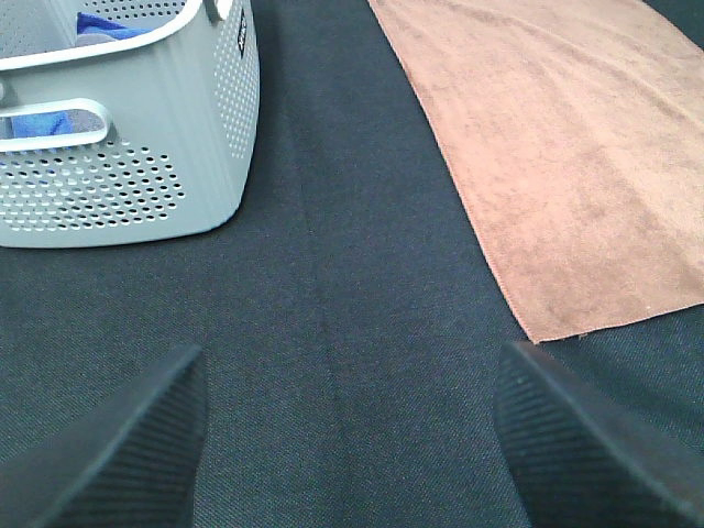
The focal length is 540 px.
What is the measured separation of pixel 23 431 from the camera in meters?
0.367

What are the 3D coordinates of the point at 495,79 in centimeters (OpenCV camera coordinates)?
(15.8, -17.4, 59.3)

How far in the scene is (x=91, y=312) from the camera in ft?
1.395

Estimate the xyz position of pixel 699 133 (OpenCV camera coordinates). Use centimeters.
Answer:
(33.2, -10.1, 52.1)

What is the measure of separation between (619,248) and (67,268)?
1.484ft

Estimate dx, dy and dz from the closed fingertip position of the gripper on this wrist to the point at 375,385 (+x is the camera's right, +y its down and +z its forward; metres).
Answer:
(0.018, 0.068, 0.253)

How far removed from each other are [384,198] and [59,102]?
0.858 feet

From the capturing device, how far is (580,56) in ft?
2.002

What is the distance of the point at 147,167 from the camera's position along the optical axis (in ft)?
1.314

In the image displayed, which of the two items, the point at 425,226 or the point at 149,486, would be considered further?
the point at 425,226

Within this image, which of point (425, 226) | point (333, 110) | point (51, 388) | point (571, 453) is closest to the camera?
point (571, 453)

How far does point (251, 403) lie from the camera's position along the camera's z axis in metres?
0.370

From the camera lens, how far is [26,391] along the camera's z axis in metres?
0.387

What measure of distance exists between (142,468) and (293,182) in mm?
431

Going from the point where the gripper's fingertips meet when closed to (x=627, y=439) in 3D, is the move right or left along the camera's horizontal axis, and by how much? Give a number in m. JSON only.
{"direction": "right", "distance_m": 0.041}

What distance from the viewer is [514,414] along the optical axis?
109 millimetres

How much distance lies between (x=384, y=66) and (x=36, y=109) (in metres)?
0.377

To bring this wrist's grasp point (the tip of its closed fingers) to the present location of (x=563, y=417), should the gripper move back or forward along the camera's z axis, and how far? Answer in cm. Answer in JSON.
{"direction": "back", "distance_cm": 3.2}

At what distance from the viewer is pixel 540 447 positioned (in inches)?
3.85

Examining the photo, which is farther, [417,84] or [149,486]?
[417,84]

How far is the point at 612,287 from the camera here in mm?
417

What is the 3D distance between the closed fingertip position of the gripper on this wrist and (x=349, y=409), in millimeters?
256

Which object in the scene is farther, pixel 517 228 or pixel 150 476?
pixel 517 228

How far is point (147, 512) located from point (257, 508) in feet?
0.873

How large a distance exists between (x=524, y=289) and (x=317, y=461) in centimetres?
20.0

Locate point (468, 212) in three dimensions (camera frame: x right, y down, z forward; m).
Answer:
(0.102, -0.023, 0.472)

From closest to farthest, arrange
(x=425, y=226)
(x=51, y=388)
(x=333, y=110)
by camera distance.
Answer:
1. (x=51, y=388)
2. (x=425, y=226)
3. (x=333, y=110)
